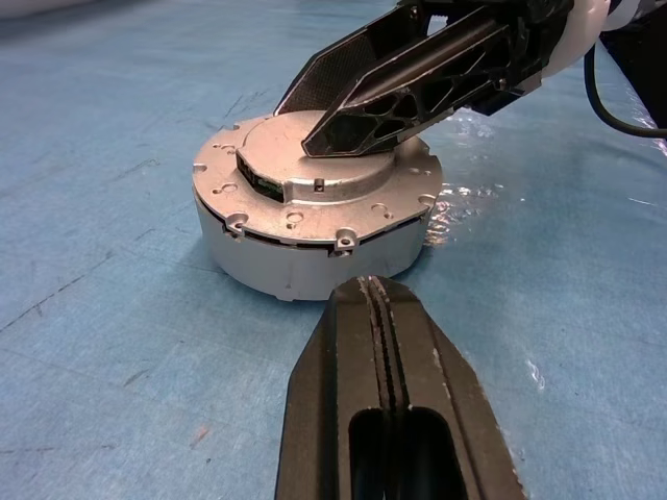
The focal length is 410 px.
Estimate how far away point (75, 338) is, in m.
0.14
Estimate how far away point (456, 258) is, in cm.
16.8
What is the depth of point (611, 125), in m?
0.25
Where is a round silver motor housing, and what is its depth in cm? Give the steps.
Location: (295, 224)
Edge pixels: (196, 205), (433, 205)
Apparent size = 433 - 196 = 237 px
True size ≈ 7.7 cm
Distance from the camera = focal length · true size / apparent size = 410 · 7.7 / 237 = 13.3 cm
